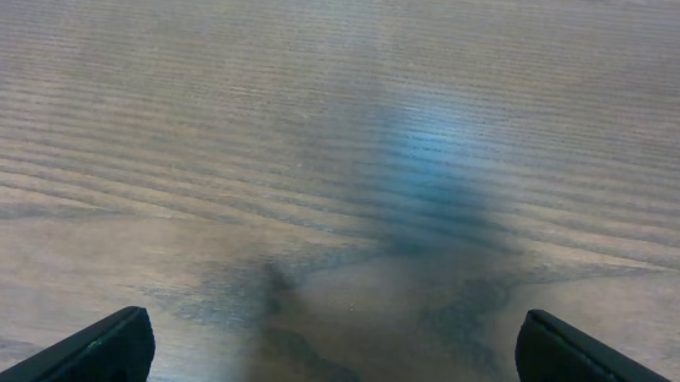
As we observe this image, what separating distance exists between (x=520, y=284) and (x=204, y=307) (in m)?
0.138

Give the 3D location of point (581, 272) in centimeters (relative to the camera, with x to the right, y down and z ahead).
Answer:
(10.8, 3.7, 18.0)

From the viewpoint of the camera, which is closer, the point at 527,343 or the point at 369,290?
the point at 527,343

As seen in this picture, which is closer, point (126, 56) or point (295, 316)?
point (295, 316)

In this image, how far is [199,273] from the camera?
0.575 ft

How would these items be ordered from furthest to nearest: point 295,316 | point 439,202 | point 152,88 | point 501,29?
point 501,29 > point 152,88 > point 439,202 > point 295,316

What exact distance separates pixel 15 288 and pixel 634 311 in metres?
0.270

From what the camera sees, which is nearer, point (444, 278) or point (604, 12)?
point (444, 278)

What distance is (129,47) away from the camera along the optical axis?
23.2cm

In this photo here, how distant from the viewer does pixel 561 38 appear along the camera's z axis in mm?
242

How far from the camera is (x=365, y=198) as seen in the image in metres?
0.193

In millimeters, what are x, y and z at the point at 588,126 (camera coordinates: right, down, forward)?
(133, -34, 214)

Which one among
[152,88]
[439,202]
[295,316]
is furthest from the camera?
[152,88]

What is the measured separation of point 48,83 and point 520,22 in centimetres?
28.2

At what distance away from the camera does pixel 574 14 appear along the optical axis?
252 mm

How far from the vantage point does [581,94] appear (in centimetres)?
22.4

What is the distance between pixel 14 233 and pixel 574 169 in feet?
0.898

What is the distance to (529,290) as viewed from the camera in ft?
0.577

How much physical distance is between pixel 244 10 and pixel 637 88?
236 mm

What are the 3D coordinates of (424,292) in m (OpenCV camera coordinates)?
(0.037, 0.044, 0.174)

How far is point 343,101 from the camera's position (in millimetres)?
218

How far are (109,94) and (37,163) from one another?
0.051 metres

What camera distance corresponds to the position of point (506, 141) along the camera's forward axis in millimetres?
209
